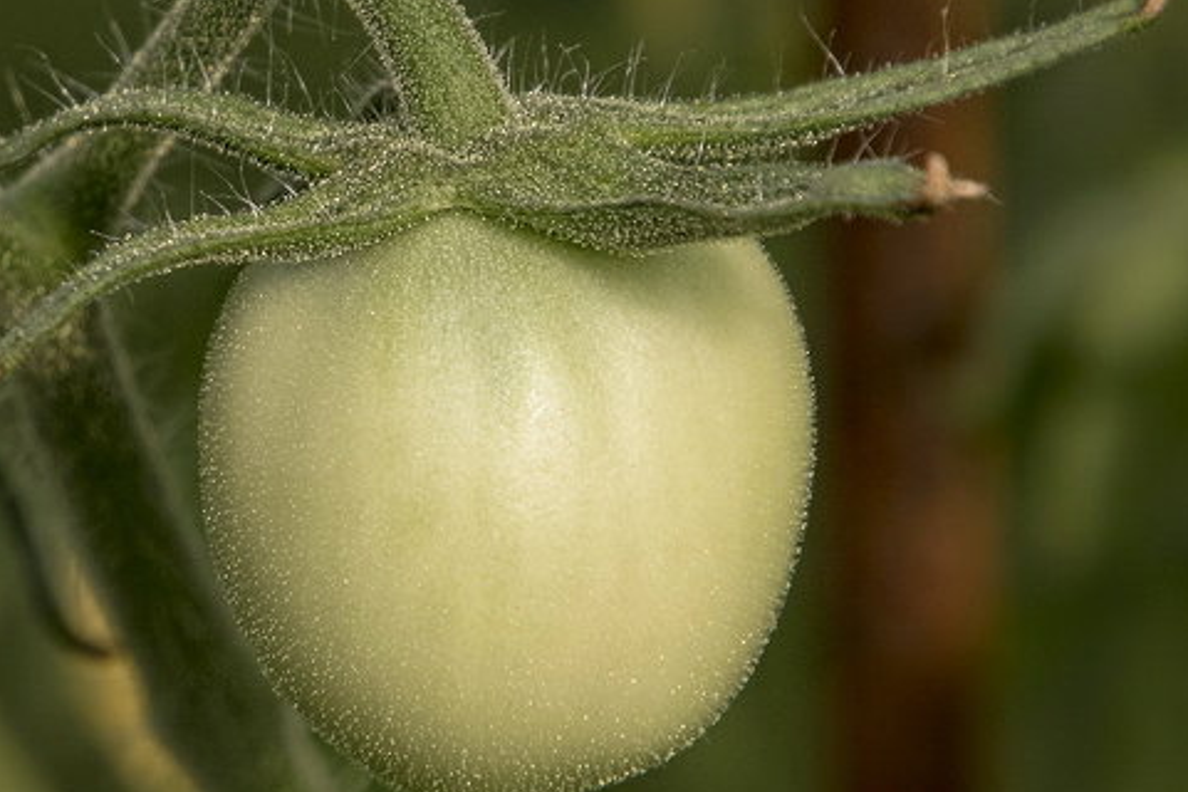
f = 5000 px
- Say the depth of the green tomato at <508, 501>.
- About 8.6 inches.
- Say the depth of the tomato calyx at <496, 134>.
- About 8.6 inches.
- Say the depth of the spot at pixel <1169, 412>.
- About 13.4 inches.
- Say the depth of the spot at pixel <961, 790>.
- About 12.3 inches.
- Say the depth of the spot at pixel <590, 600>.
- About 8.6 inches.
